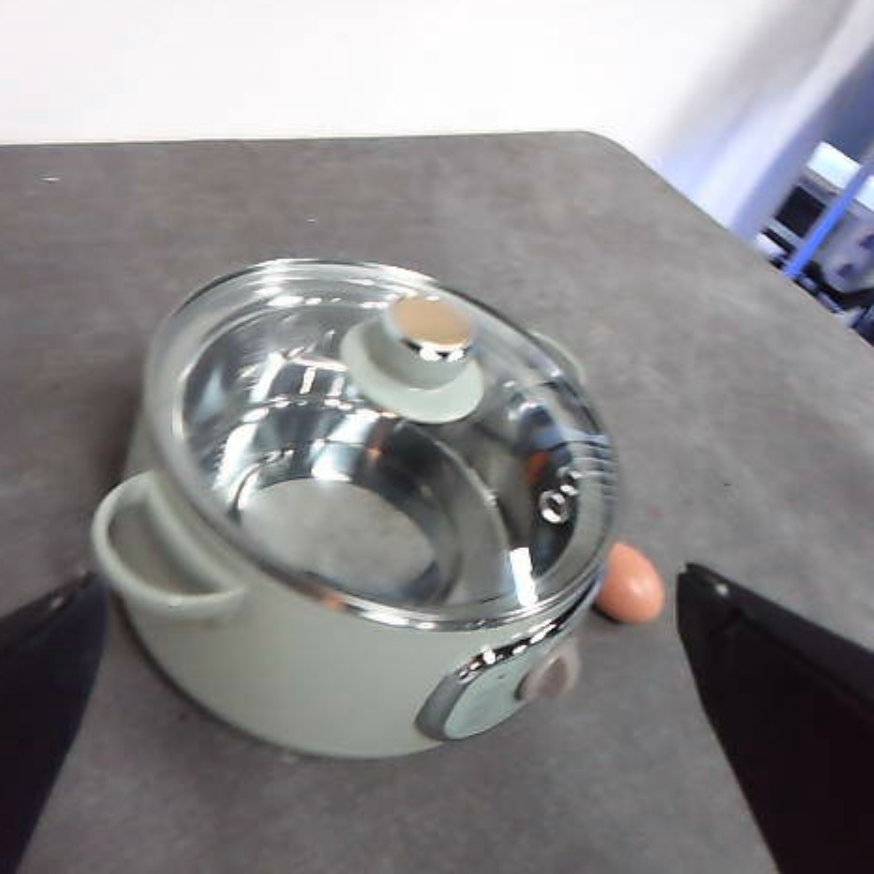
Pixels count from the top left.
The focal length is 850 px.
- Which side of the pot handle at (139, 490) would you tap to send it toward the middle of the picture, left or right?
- left
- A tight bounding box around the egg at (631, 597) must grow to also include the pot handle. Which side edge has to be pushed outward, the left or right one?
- left
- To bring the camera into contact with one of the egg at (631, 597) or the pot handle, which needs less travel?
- the pot handle
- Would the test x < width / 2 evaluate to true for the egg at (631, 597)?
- no
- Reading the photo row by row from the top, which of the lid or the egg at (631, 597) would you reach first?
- the lid
